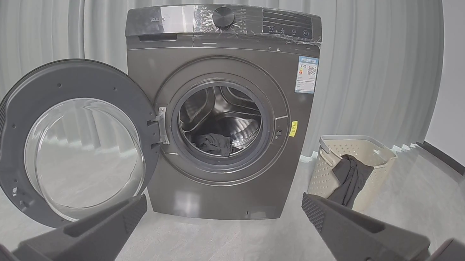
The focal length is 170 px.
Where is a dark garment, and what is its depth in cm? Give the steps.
Pixel: (213, 143)
Opposite edges: (193, 140), (231, 147)
Size in the image = √((231 - 193)² + (147 - 140)²) = 39 px
Real size ≈ 18.2 cm
Depth = focal length · real size / size in the image = 170 · 18.2 / 39 = 79.3 cm
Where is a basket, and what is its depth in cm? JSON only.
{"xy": [370, 152], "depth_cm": 72.8}
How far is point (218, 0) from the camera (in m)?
0.88
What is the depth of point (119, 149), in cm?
40.6
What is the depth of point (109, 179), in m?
0.40
